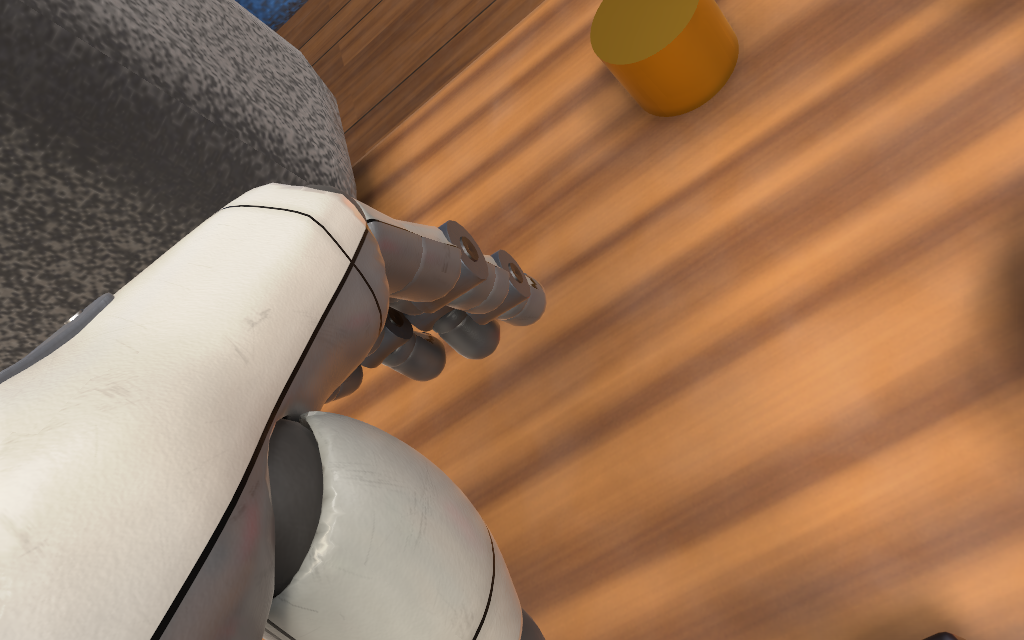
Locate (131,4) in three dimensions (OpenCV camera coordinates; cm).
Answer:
(-20.5, -17.0, 44.1)

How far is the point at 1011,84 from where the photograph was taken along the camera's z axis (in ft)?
1.151

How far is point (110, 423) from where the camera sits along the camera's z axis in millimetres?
79

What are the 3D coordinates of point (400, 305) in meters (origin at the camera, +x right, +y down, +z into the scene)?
(-0.029, -0.004, 0.210)

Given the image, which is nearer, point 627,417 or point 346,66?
point 627,417

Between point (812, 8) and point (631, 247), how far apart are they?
0.155 meters

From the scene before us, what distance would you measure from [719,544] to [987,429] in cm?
11.4

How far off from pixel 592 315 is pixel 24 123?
11.70 inches

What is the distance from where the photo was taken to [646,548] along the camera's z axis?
14.64 inches

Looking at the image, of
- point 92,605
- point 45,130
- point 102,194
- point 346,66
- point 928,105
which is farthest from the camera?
point 346,66

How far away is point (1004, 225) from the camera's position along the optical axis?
1.088 ft

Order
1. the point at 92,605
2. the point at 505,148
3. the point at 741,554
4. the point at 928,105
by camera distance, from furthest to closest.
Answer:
the point at 505,148 > the point at 928,105 > the point at 741,554 > the point at 92,605

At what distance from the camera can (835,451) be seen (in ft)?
1.110

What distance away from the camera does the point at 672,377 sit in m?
0.396

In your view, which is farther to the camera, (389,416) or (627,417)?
(389,416)

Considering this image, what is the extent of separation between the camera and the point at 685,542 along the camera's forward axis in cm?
36.2

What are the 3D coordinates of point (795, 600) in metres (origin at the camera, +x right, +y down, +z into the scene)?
(0.113, 0.112, 0.327)

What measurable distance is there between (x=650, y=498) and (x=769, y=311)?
102 millimetres

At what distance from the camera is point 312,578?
94mm

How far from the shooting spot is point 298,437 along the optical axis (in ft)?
0.327

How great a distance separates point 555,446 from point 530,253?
0.121 m

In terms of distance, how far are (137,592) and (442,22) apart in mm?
2098

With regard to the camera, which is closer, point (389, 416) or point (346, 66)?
point (389, 416)
